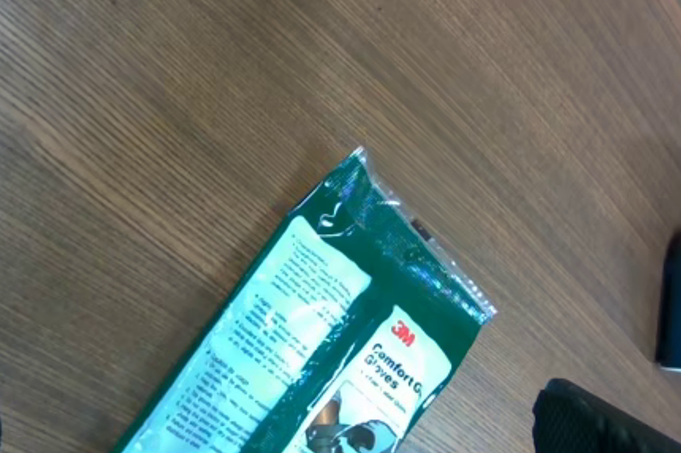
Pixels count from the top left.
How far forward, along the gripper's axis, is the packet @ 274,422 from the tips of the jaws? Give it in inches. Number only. 4
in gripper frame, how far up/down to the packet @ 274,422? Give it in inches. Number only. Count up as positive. -5
